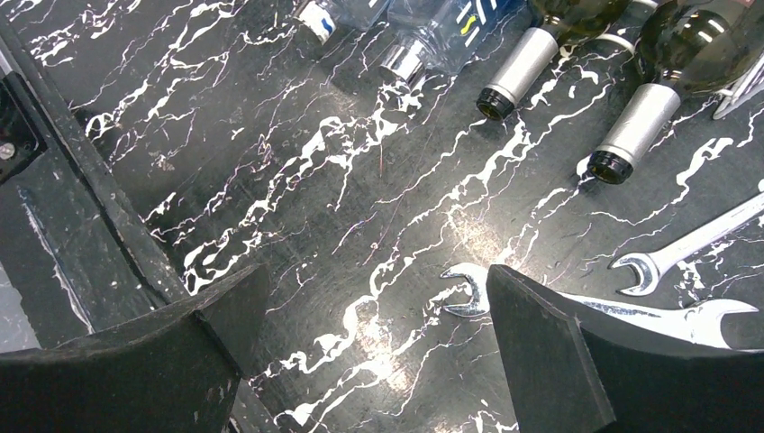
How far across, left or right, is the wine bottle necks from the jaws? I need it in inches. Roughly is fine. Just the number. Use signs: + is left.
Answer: -7
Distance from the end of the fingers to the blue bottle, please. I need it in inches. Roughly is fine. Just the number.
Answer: 9
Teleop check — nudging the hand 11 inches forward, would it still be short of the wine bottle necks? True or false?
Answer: False
